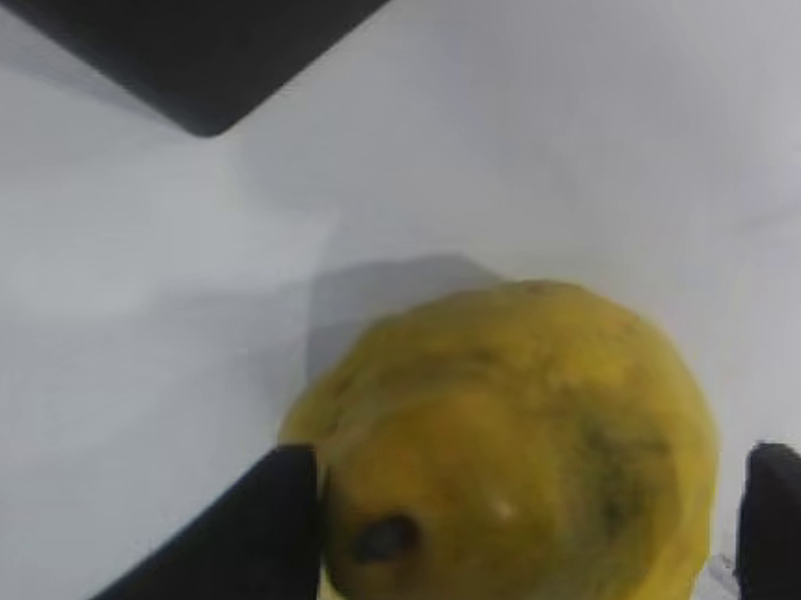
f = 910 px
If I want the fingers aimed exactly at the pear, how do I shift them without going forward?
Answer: 2 mm to the left / 11 mm up.
